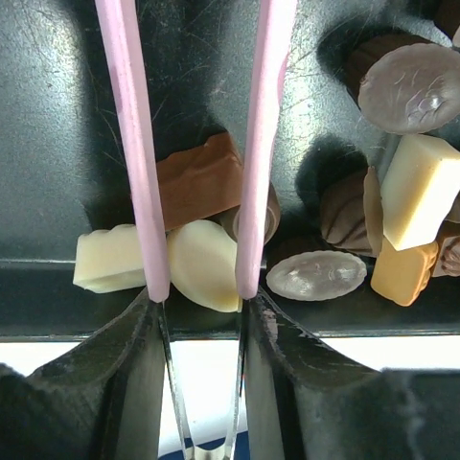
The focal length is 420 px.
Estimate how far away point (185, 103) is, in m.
0.120
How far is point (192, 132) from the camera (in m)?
0.126
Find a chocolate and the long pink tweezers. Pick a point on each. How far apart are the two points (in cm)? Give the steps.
Chocolate: pixel (410, 77), depth: about 10.6 cm
Long pink tweezers: pixel (133, 139), depth: about 9.4 cm
Gap across the image: about 7.2 cm
Depth gap = 10.6 - 9.4 = 1.2 cm
Distance = sqrt(gap across the image^2 + depth gap^2) = sqrt(7.2^2 + 1.2^2) = 7.3 cm
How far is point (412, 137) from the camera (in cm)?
13.1
